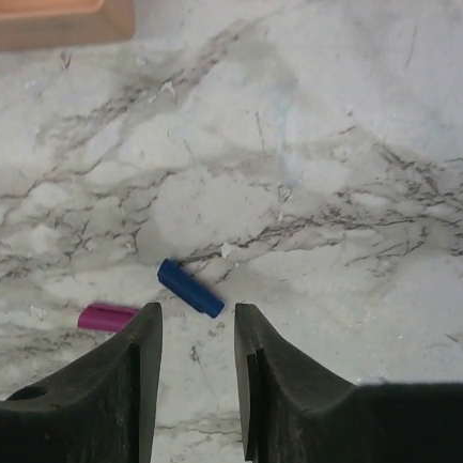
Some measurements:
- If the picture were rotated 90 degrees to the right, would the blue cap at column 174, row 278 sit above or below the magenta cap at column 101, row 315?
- Below
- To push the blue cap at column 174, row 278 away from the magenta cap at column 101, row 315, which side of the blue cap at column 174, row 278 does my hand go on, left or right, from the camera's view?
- Left
